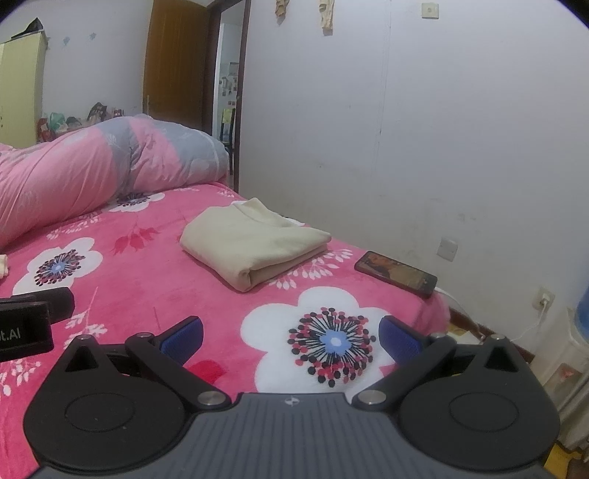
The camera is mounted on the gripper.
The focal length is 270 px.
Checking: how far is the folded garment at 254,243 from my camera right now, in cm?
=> 47.8 cm from the camera.
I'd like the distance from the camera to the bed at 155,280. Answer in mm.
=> 449 mm.
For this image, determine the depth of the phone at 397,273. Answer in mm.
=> It's 495 mm away.
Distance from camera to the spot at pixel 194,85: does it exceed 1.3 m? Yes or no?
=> Yes
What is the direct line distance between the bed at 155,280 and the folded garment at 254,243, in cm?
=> Looks like 19.2 cm.
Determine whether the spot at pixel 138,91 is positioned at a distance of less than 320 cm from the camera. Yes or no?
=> Yes
